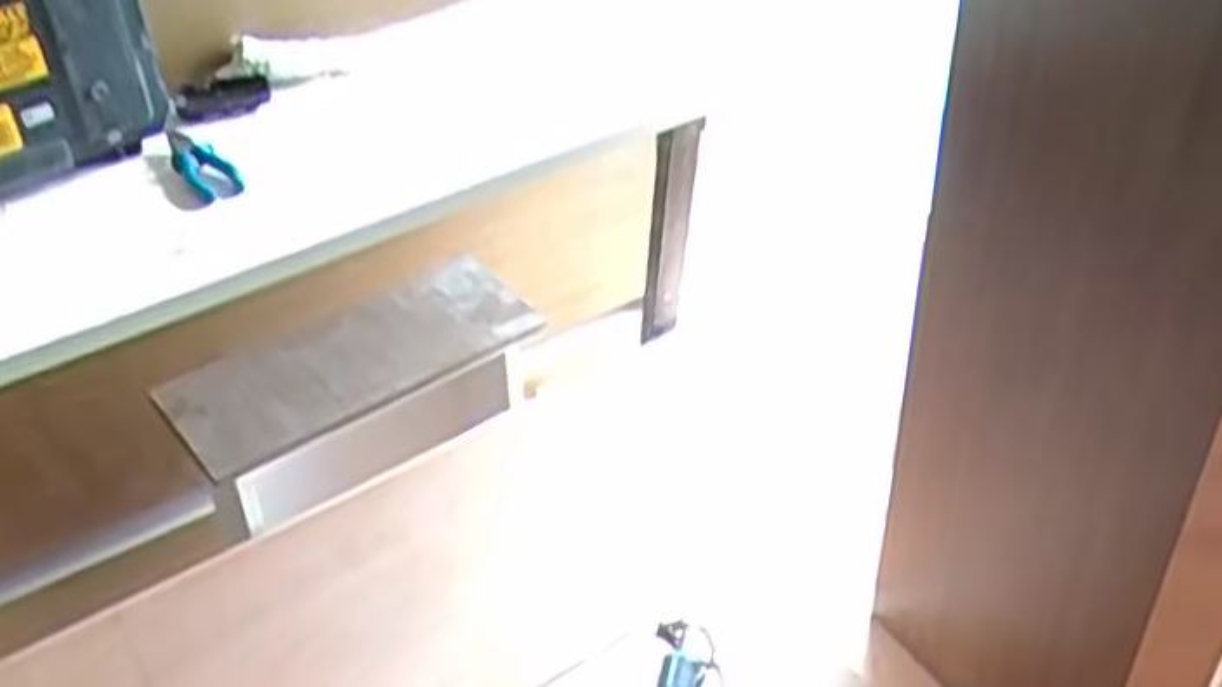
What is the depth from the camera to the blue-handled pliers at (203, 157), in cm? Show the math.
Edges: (171, 129), (229, 194)
Actual size parallel to the image plane ≈ 9.6 cm
Size in pixels = √((229 - 171)² + (194 - 129)²) = 87 px
Focal length ≈ 1280 px
Depth = focal length · actual size / size in pixels = 1280 · 9.6 / 87 = 141.2 cm
